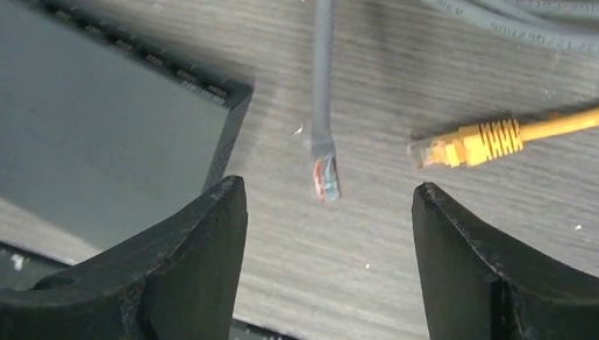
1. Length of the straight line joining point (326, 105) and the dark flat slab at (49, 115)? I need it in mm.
Around 119 mm.
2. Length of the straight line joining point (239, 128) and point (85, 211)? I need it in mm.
Around 83 mm.
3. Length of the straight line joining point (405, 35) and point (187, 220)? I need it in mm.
Around 117 mm.
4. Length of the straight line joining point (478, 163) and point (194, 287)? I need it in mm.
Around 130 mm.
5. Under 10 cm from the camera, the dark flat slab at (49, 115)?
No
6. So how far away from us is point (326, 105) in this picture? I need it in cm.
20.4 cm.
